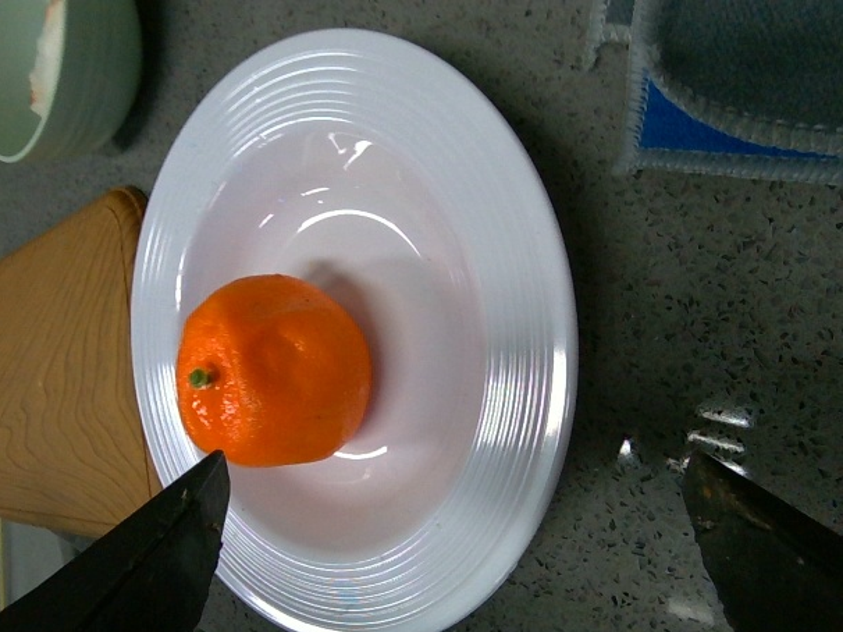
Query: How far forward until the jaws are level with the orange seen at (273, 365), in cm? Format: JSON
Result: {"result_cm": 7.6}
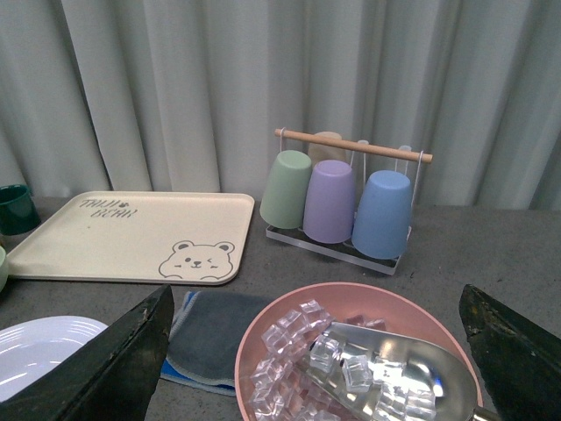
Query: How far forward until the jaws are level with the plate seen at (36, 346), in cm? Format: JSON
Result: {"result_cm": 19.6}
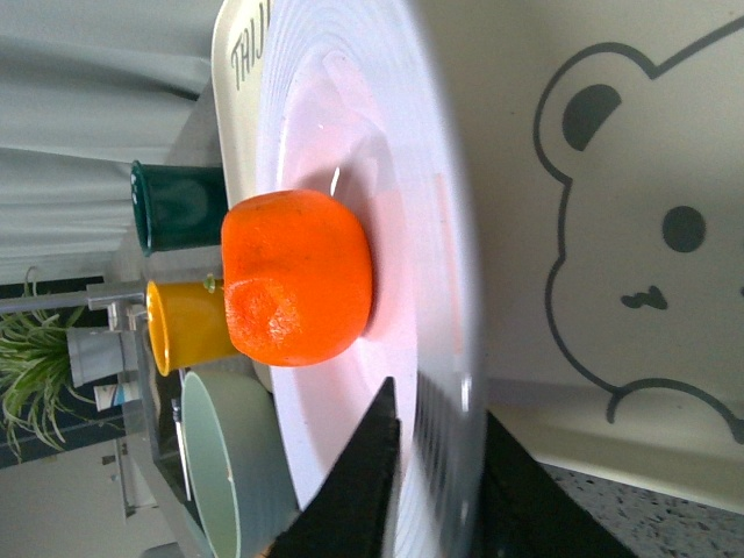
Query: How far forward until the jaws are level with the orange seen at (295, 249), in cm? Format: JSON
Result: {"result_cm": 7.0}
